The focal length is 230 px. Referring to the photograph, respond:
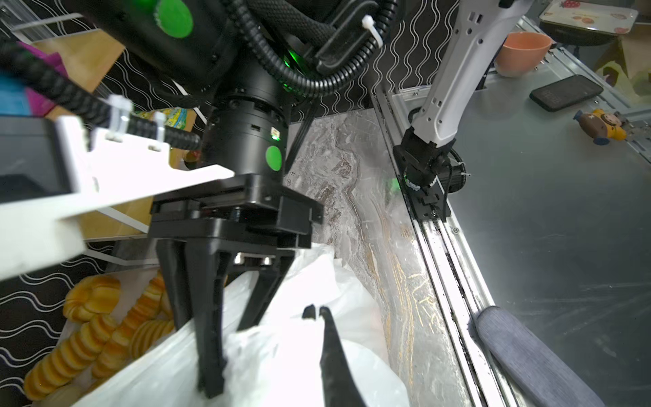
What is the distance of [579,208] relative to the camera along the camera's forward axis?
0.452 meters

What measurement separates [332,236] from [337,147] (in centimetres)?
23.9

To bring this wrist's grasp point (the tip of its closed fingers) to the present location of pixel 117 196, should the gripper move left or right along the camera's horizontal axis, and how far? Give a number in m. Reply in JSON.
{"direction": "left", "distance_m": 0.074}

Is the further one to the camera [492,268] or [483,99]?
[483,99]

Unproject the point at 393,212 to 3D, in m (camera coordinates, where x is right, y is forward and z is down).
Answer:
(0.164, 0.510, 0.045)

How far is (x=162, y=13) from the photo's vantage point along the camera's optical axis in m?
0.103

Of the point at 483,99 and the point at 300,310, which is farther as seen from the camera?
the point at 483,99

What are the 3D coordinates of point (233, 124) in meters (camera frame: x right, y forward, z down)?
(-0.053, 0.140, -0.037)

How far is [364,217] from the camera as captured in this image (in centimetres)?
51.2

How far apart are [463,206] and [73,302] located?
2.710 ft

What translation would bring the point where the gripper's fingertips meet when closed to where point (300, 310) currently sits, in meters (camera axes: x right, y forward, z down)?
(-0.012, 0.055, 0.023)

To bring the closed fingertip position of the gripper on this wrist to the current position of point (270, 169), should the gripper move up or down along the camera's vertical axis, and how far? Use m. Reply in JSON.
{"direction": "up", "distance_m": 0.063}

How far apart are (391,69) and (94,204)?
70.6 centimetres

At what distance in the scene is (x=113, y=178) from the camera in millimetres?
83

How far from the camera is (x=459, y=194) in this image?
505 millimetres

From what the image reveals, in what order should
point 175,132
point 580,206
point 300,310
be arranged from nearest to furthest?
1. point 175,132
2. point 300,310
3. point 580,206

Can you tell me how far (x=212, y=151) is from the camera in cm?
13.7

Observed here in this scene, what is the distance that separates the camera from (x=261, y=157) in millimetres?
140

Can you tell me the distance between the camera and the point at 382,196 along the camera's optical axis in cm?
53.2

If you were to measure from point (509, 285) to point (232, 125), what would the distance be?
51.3 centimetres

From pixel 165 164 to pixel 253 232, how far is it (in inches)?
2.11

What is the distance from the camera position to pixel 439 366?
368 millimetres

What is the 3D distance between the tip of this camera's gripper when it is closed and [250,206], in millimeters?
57

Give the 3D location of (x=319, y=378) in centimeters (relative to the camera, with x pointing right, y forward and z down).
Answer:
(0.0, 7.6, 5.8)

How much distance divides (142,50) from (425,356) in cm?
49.2

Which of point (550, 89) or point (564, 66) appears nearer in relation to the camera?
point (550, 89)

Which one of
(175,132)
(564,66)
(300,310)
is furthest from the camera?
(564,66)
